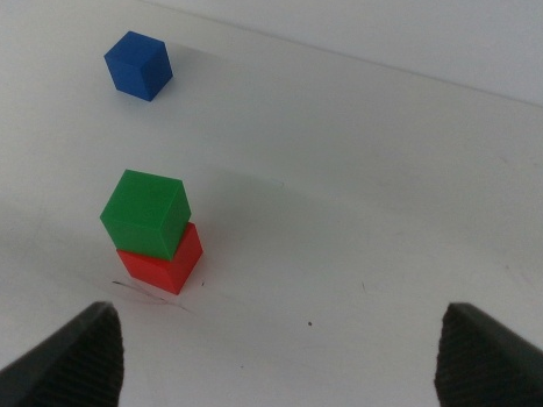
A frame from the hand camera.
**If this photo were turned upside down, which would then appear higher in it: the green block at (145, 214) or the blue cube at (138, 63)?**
the green block

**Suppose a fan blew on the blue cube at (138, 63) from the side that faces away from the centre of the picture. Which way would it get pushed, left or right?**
right

